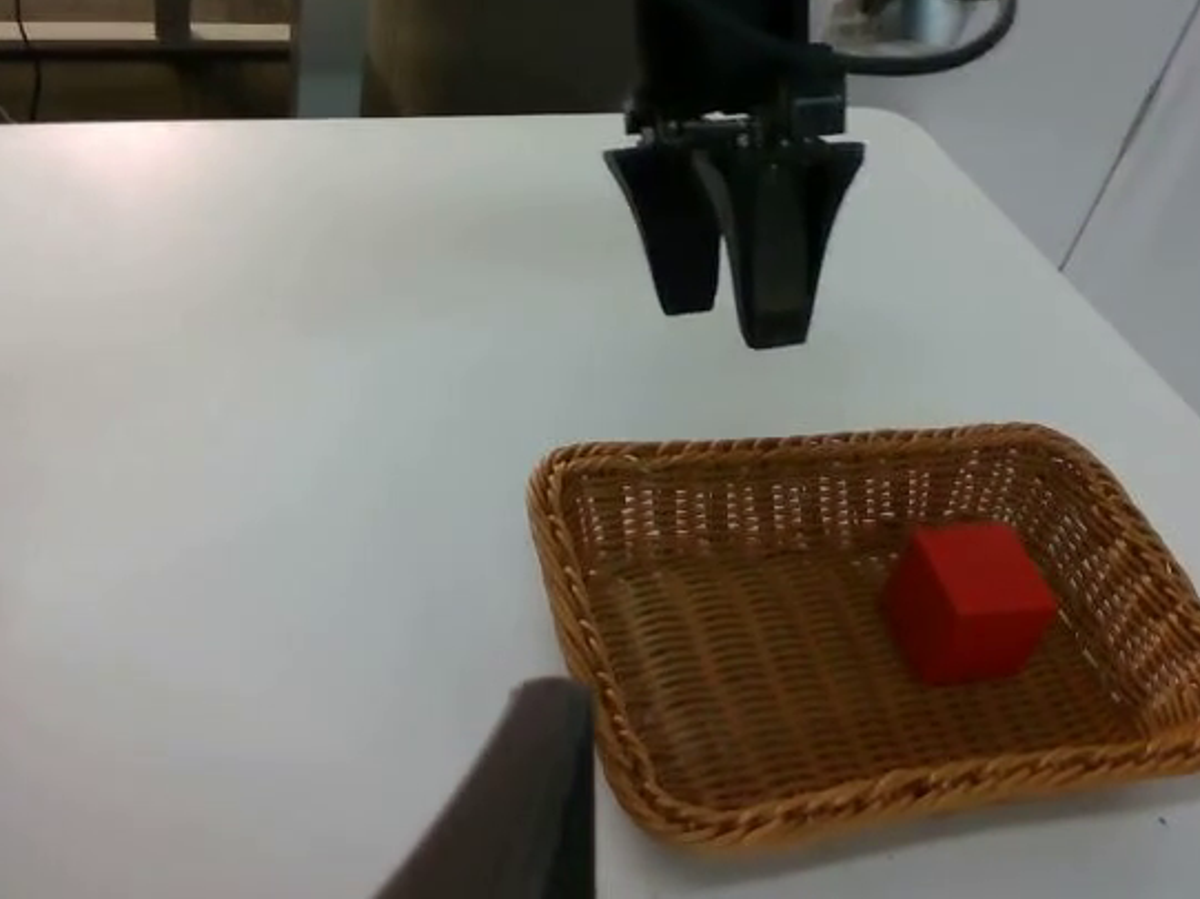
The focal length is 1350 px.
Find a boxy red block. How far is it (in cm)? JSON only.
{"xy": [968, 600], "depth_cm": 57.9}
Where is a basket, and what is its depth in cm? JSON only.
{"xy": [715, 571], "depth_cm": 63.3}
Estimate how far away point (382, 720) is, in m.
0.551
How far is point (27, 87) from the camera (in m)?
2.211
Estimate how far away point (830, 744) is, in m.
0.573
